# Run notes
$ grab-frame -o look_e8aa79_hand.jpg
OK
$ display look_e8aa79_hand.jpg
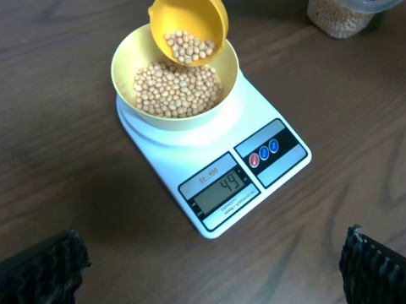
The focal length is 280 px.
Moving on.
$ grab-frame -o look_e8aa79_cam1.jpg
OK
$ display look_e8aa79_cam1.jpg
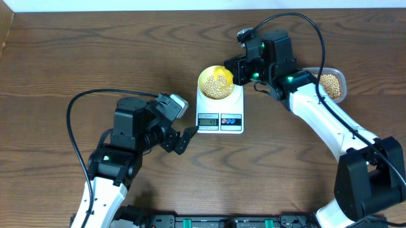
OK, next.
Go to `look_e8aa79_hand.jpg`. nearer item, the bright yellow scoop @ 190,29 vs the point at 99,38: the bright yellow scoop @ 190,29
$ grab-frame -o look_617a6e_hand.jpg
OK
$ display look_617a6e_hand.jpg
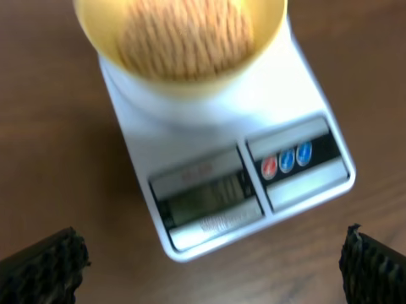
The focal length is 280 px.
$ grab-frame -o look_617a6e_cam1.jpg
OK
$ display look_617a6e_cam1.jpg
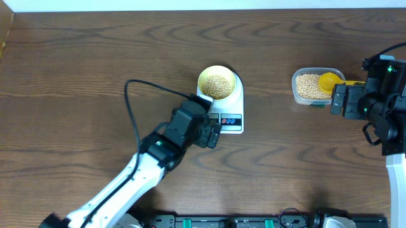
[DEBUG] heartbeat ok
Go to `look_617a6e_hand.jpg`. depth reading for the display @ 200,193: 19cm
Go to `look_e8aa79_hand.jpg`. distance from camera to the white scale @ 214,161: 29cm
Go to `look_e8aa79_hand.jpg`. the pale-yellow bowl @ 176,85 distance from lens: 29cm
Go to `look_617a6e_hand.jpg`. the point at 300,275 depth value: 20cm
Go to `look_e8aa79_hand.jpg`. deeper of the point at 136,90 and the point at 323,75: the point at 323,75
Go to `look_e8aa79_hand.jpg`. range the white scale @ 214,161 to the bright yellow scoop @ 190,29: 13cm
